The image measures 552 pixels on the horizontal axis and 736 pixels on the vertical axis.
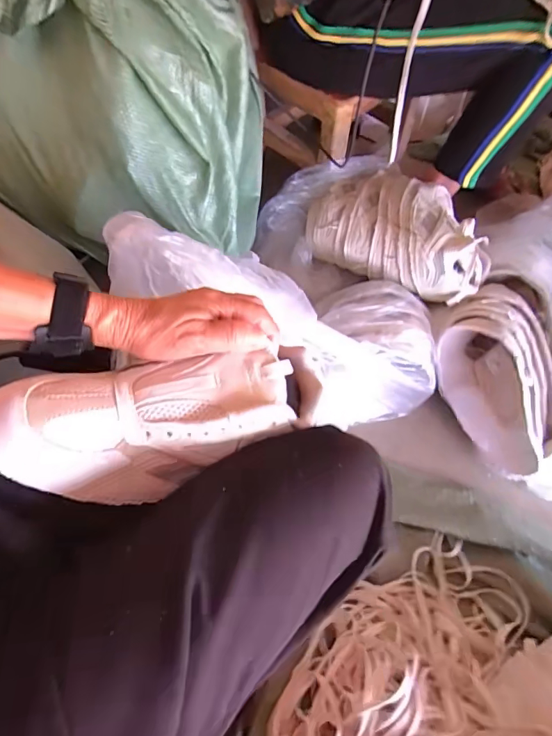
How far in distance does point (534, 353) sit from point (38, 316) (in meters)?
0.637

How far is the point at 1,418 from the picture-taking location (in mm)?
269

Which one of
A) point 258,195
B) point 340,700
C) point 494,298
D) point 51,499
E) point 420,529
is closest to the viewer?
point 51,499

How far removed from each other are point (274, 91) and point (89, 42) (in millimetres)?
360

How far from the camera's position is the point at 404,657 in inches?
18.68

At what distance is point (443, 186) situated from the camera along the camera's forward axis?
734 mm

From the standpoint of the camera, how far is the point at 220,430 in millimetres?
296

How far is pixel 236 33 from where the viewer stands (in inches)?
26.32

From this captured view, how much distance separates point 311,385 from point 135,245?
7.99 inches

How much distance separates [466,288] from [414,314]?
0.093m

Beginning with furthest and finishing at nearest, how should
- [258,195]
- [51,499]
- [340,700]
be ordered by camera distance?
[258,195] > [340,700] > [51,499]

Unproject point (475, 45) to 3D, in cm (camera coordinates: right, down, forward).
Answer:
(26.7, -43.1, 57.9)

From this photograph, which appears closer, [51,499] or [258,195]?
[51,499]

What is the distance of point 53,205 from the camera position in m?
0.691

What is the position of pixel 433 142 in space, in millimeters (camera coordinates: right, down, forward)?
(365, -522, 1001)

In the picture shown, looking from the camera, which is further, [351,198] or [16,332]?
[351,198]

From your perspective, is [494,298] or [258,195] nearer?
[494,298]

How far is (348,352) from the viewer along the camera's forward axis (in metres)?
0.605

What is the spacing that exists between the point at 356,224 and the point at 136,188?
37.0 centimetres

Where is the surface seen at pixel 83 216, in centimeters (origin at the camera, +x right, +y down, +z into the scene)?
(-30.6, -24.1, 68.7)

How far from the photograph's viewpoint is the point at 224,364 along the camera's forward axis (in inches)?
12.73

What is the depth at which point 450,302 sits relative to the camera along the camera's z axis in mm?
690

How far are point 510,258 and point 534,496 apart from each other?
37.2 centimetres
